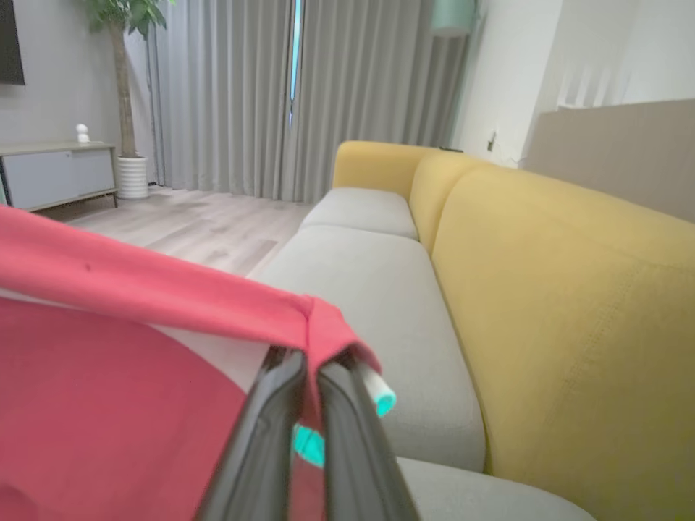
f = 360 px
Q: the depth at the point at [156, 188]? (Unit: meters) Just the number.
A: 3.509
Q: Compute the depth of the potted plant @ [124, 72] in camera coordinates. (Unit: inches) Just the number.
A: 109.4
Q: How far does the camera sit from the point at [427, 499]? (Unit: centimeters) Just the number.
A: 41.9
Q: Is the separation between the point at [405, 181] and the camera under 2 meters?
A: Nope.
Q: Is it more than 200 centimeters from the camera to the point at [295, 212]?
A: Yep.
